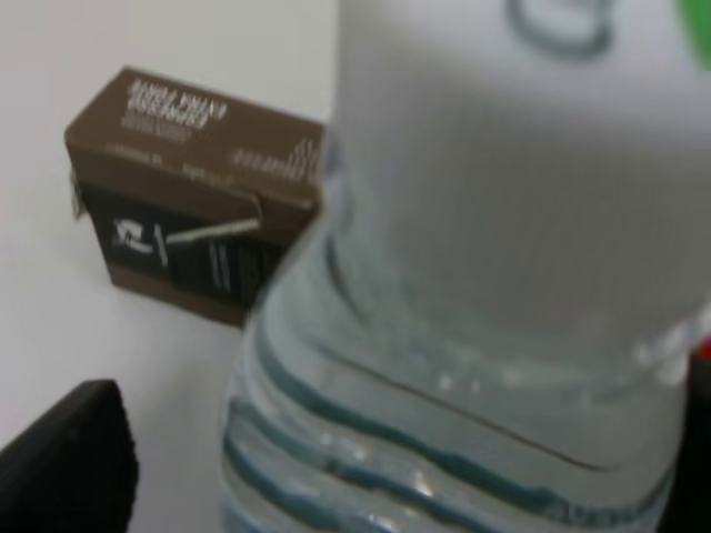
how far past the point at (26, 268) is the point at (203, 46), depth-wise
A) 11 centimetres
B) 5 centimetres
Answer:
A
Which is the far one, the point at (12, 169) or the point at (261, 238)?
A) the point at (261, 238)
B) the point at (12, 169)
Answer:
B
How far does the camera sit from the point at (194, 258)?
A) 21 centimetres
B) 11 centimetres
C) 6 centimetres
Answer:
A
In three-dimensional space, how far apart are the point at (203, 46) and the point at (276, 241)?
A) 38 centimetres
B) 20 centimetres
Answer:
B
